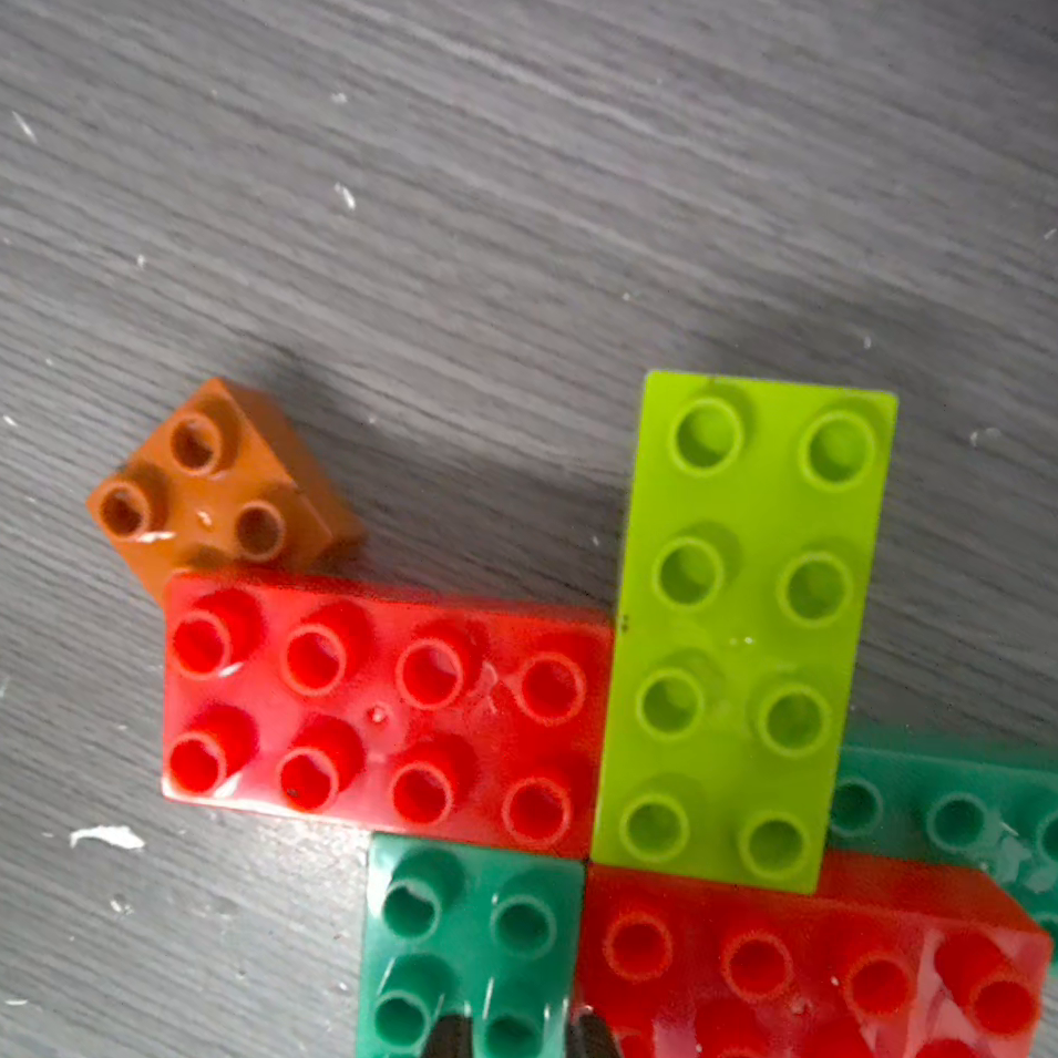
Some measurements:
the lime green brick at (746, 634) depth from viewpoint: 9.5 centimeters.
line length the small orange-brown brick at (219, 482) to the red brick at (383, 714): 4.8 centimeters.
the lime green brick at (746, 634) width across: 3.0 centimeters.
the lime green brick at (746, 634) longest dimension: 6.0 centimeters.
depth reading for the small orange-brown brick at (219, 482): 12.3 centimeters.
